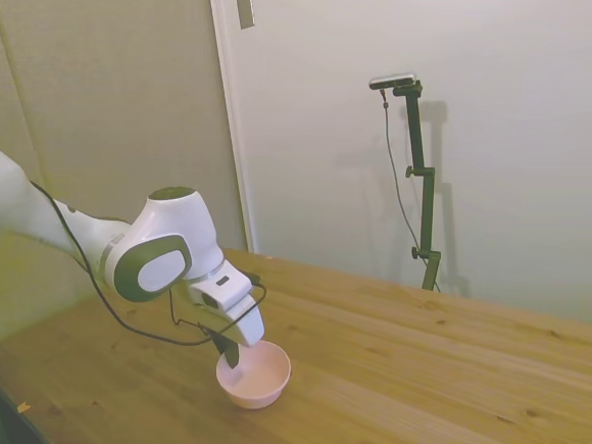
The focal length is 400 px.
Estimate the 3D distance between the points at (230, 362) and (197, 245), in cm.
25.5
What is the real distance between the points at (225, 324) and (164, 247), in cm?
17.7
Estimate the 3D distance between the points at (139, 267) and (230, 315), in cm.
15.7
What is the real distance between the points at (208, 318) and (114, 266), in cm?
21.0
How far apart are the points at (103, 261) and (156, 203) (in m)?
0.105
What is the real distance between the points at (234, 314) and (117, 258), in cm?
18.6
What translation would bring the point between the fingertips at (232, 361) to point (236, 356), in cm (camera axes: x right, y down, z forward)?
0.8, -1.3, -0.9
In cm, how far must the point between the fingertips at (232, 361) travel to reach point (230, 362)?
1.9
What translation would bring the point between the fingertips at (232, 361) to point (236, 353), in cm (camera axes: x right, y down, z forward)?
0.8, -1.9, -1.2
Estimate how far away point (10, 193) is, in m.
0.421
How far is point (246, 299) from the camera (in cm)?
60.9
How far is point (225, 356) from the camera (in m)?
0.709
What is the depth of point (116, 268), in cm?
51.7
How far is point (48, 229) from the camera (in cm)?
54.9
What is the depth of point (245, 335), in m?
0.599
